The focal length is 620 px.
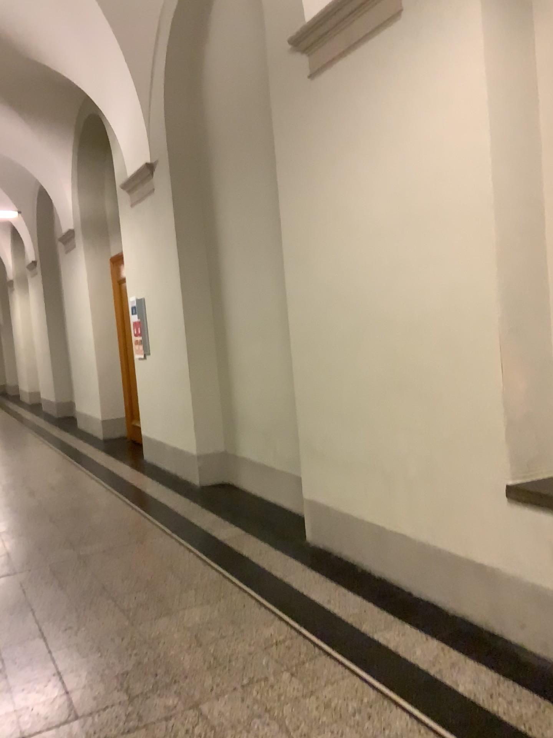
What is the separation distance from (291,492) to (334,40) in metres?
3.06

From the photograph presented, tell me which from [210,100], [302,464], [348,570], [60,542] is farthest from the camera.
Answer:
[210,100]

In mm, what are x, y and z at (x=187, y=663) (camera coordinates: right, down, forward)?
(-379, 1300, 2650)

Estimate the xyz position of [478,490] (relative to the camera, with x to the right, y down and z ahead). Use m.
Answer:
(0.89, 0.57, 2.71)

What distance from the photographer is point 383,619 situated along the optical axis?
2.90 meters

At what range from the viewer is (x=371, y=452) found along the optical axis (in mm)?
3350

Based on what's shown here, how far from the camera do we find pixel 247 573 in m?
3.57

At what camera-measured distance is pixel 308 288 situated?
3730 mm

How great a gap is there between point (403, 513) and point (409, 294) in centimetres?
113

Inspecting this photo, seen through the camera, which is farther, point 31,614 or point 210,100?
point 210,100

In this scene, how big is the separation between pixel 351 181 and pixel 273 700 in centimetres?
245

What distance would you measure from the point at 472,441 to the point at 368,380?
0.74 m

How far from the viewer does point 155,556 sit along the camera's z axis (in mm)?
3945

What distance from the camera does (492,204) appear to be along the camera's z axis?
8.28 ft

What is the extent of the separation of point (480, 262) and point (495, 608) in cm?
149

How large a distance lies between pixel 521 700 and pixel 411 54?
8.82ft

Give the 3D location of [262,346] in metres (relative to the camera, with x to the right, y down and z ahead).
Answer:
(-0.10, -0.12, 4.77)

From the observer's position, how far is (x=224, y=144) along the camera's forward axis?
4.89 m

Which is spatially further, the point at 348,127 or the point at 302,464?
the point at 302,464

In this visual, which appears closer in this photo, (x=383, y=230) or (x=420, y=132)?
(x=420, y=132)

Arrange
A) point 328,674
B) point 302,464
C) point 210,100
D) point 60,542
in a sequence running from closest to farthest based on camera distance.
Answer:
point 328,674
point 302,464
point 60,542
point 210,100

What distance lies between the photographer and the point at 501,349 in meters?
2.57

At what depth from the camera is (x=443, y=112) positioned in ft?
8.74
